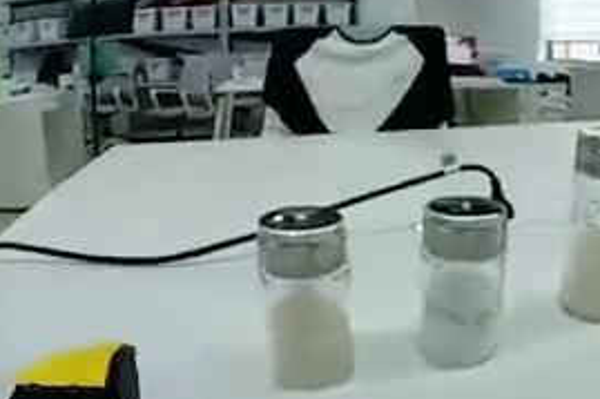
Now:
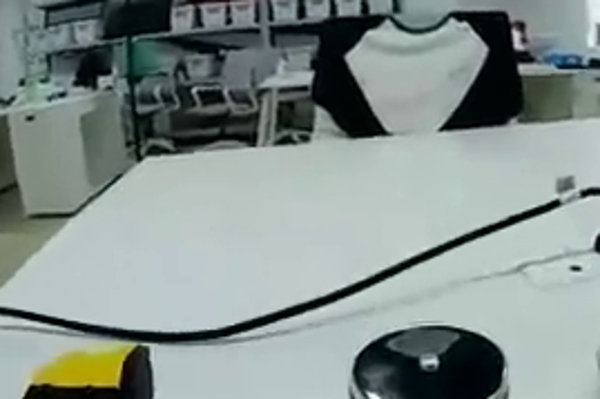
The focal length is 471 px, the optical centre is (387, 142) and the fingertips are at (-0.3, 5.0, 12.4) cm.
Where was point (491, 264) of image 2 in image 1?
[389, 221]
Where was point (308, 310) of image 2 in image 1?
[235, 245]
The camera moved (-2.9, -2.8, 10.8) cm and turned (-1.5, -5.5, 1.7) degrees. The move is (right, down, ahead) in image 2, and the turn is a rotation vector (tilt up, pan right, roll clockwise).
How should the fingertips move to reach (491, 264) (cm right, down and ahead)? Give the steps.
Same point in image 1: (389, 221)
Lens distortion: small
Corrected for the turn = (389, 221) rotated by (1.5, 5.5, -1.7) degrees = (436, 208)
Shift in y = 208 − 264 = -56 px
Pixels from centre = 208 − 142 = 66 px
Depth = (focal length × move down − pixels from centre × move ahead) / shift = (471 × (-2.8) − 66 × 10.8) / (-56) = (-1318.8 − 712.8) / (-56) = -2031.6 / (-56) = 36.3 cm
Right of the camera ≈ 8.4 cm
Down from the camera ≈ 9.7 cm
Offset = (right, down, depth) − fingertips = (8.4, 9.7, 36.3) − (-0.3, 5.0, 12.4) = (8.7, 4.7, 23.9) cm
Would the fingertips close on that exact spot? no
